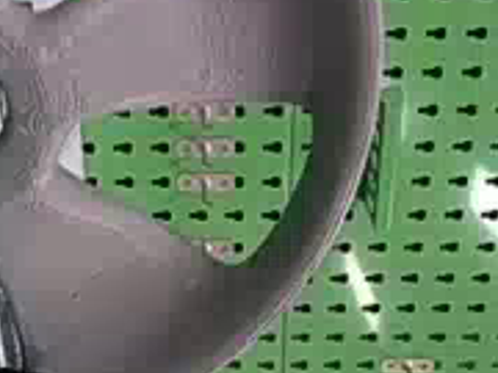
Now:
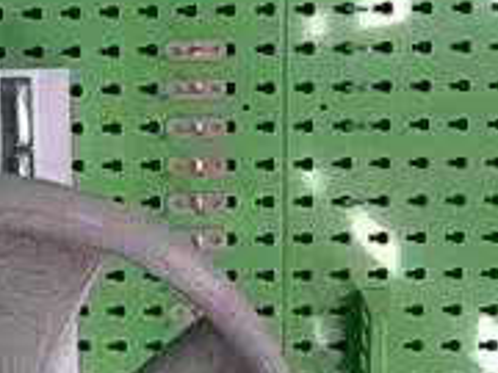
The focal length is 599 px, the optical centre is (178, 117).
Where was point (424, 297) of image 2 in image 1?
[435, 133]
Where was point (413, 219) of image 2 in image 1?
[430, 53]
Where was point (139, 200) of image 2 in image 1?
hidden
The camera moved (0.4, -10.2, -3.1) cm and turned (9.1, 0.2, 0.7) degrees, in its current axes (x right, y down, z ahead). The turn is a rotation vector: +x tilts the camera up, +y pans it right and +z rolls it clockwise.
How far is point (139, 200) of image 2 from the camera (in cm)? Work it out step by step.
Same point in image 1: hidden, so can't triangulate
Depth by eye ~ 79.1 cm
